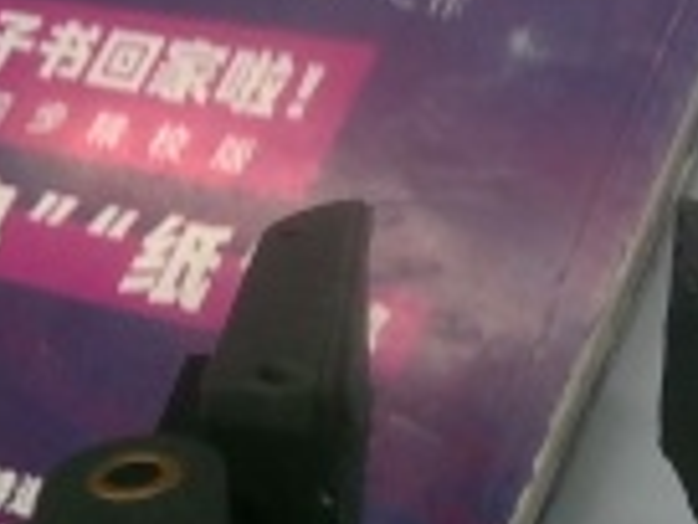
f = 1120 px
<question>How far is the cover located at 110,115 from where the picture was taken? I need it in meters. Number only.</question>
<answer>0.154</answer>
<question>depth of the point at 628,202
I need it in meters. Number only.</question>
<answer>0.131</answer>
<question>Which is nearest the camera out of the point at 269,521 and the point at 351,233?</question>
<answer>point at 269,521</answer>
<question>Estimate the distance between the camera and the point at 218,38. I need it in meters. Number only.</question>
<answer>0.153</answer>
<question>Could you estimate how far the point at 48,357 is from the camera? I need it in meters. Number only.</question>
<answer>0.144</answer>
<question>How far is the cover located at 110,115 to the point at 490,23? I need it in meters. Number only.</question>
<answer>0.053</answer>
